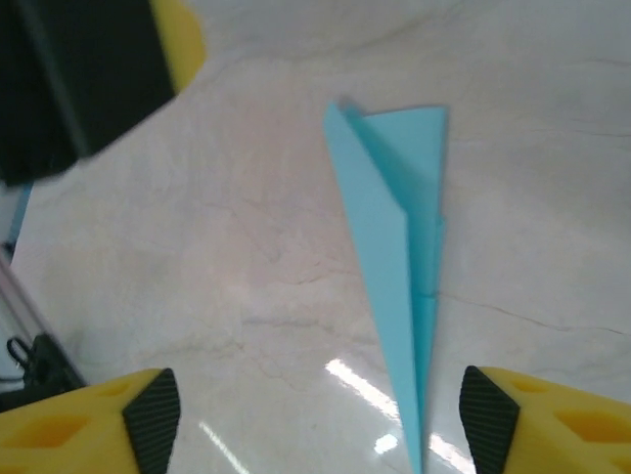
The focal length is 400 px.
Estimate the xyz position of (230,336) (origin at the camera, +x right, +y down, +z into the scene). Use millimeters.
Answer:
(-63, 73, 296)

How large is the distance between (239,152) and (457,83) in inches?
6.43

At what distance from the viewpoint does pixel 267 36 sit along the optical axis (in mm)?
299

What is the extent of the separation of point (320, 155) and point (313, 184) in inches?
0.78

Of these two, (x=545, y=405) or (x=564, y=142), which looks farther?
(x=564, y=142)

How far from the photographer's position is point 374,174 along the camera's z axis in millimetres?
239

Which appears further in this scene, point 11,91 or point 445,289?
point 445,289

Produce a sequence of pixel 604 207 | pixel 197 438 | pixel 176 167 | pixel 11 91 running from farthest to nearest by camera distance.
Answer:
pixel 176 167 → pixel 197 438 → pixel 604 207 → pixel 11 91

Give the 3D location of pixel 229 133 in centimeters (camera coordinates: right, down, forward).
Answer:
(-6.7, -8.1, 31.4)

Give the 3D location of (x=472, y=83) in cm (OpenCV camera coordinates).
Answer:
(8.3, -8.1, 21.0)

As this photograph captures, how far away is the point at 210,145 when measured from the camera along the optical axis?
12.87 inches

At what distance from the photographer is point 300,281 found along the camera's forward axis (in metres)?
0.26

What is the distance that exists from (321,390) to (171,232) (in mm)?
190

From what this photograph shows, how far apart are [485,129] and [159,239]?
279 millimetres

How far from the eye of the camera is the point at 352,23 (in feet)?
0.84

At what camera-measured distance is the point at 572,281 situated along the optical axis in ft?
0.59

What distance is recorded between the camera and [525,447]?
6.6 cm

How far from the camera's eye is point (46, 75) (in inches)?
4.31

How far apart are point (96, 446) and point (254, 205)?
238 mm

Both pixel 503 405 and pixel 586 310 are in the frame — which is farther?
pixel 586 310

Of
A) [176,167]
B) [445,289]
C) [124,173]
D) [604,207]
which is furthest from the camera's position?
[124,173]

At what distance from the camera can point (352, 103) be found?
0.827ft

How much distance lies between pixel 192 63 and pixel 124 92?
0.089ft
